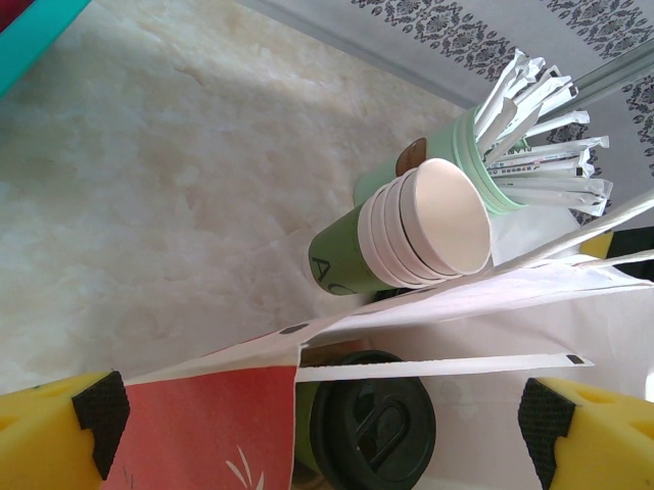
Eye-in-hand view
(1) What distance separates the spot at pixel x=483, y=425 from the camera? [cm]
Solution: Somewhere near 25.8 centimeters.
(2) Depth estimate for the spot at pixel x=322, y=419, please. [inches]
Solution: It's 9.0 inches away.
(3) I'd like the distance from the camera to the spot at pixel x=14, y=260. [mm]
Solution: Close to 257 millimeters.
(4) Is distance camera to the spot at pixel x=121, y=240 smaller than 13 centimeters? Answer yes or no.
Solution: No.
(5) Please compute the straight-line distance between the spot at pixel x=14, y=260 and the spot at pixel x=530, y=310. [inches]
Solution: Best guess: 12.7 inches.
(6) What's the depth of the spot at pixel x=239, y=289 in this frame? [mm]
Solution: Roughly 345 millimeters from the viewpoint.
